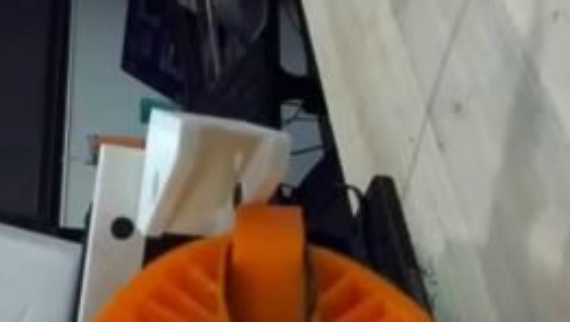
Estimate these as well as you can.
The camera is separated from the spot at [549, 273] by 35 centimeters.
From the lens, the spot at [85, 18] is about 305 centimeters away.
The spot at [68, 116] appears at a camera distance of 277 centimeters.
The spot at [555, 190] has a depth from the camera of 35 centimeters.
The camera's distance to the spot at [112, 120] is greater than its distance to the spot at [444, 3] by 233 centimeters.
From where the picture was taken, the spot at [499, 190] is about 39 centimeters away.
